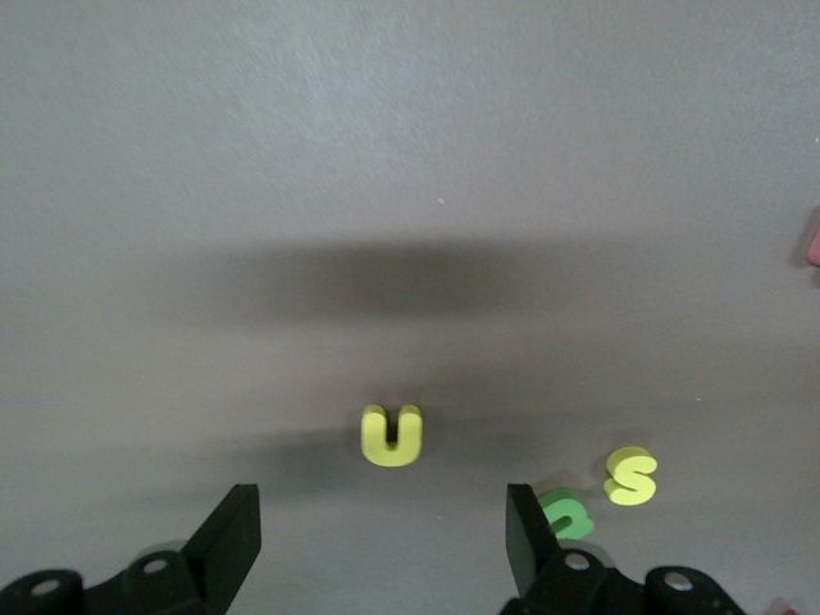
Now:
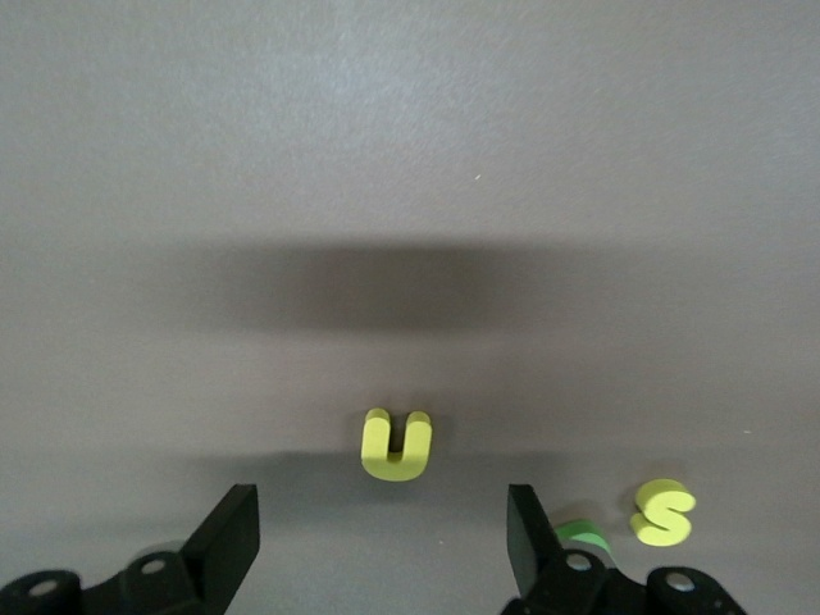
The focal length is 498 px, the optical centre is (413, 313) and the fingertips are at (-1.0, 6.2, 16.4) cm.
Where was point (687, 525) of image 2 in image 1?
[652, 485]
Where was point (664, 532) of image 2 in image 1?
[632, 492]
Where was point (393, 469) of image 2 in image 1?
[390, 455]
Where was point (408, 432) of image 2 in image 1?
[401, 422]
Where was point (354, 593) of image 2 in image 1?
[359, 566]
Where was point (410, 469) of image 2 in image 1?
[405, 455]
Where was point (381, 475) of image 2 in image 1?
[379, 462]
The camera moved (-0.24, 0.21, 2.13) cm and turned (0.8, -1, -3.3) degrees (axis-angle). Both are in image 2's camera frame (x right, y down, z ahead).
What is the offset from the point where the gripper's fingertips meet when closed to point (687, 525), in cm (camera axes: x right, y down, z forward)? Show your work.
Same point in image 1: (652, 485)
Lens distortion: small
Corrected for the turn = (652, 485) rotated by (-0.8, 1, 3.3) degrees = (653, 508)
Shift in x = 653 - 687 = -34 px
Pixels from centre = 653 - 413 = 240 px
Depth = (focal length × move right - pixels from centre × move ahead) / shift = (498 × (-0.24) - 240 × 2.13) / (-34) = (-119.52 - 511.2) / (-34) = -630.72 / (-34) = 18.6 cm
Right of the camera = (x - centre x) × depth / focal length = (687 - 413) × 18.6 / 498 = 10.2 cm
Down from the camera = (y - centre y) × depth / focal length = (525 - 313) × 18.6 / 498 = 7.9 cm
From the fingertips = (right, down, depth) - fingertips = (10.2, 7.9, 18.6) - (-1.0, 6.2, 16.4) = (11.2, 1.7, 2.2) cm
Would closing now pinch that exact spot? no
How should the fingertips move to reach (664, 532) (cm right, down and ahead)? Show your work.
Same point in image 1: (632, 492)
Lens distortion: small
Corrected for the turn = (632, 492) rotated by (-0.8, 1, 3.3) degrees = (633, 514)
Shift in x = 633 - 664 = -31 px
Pixels from centre = 633 - 413 = 220 px
Depth = (focal length × move right - pixels from centre × move ahead) / shift = (498 × (-0.24) - 220 × 2.13) / (-31) = (-119.52 - 468.6) / (-31) = -588.12 / (-31) = 19.0 cm
Right of the camera ≈ 9.7 cm
Down from the camera ≈ 8.5 cm
From the fingertips = (right, down, depth) - fingertips = (9.7, 8.5, 19.0) - (-1.0, 6.2, 16.4) = (10.7, 2.3, 2.6) cm
Would closing now pinch that exact spot? no
